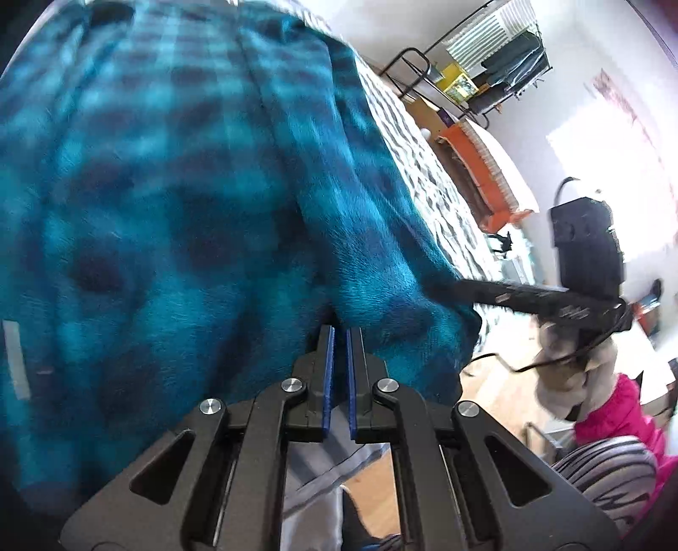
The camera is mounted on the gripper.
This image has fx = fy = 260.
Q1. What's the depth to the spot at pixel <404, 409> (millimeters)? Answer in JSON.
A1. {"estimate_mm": 66}

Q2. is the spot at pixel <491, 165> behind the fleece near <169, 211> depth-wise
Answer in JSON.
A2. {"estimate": true}

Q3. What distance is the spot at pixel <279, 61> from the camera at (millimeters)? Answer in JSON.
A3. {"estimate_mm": 179}

